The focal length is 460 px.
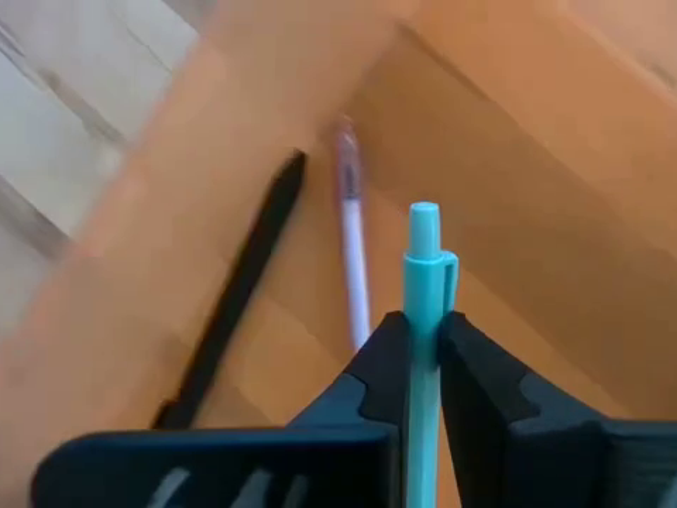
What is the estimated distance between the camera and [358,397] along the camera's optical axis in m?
0.066

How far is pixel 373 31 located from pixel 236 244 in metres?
0.082

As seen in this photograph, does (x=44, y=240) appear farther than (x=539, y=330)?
Yes

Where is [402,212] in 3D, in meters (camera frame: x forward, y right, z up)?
(0.146, 0.021, 0.013)

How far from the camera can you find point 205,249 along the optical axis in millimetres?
165

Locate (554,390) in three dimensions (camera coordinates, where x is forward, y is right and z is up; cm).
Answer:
(6.6, 3.3, -2.1)

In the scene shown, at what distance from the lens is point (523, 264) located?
0.458 feet

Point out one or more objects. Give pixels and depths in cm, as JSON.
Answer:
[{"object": "slim teal pen", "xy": [421, 304], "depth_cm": 9.7}, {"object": "translucent orange plastic bin", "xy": [587, 268], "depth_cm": 13.5}]

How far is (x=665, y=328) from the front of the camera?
13.0cm

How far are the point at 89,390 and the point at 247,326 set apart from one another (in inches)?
2.85

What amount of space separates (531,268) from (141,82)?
0.469 feet

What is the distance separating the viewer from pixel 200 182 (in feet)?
0.529

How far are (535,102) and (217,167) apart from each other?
0.104 metres

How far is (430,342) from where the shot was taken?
0.323 feet

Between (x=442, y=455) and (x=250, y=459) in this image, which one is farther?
(x=442, y=455)

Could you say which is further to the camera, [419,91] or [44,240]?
[44,240]

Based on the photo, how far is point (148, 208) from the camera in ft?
0.548

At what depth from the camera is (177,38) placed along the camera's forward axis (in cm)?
15.5
